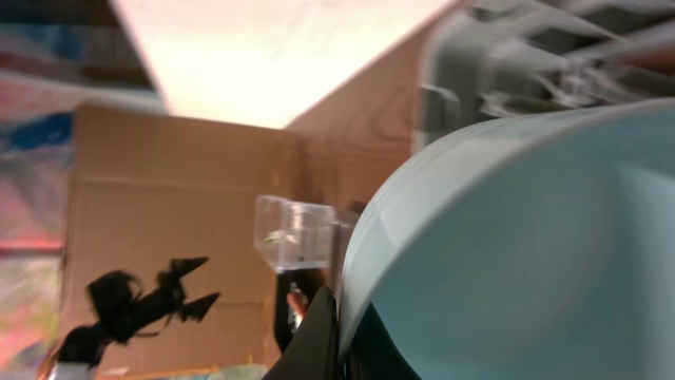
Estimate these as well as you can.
- What is the depth value of the cup @ (506,243)?
- 11.9 cm
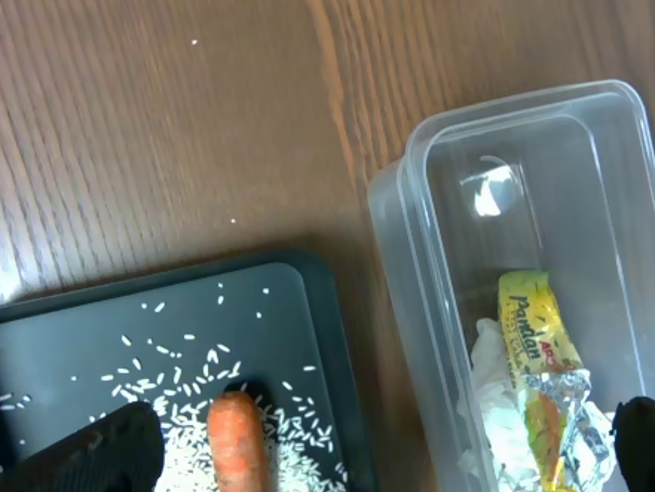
- What is the depth value of the wrapper @ (545,373)?
- 27.8 cm
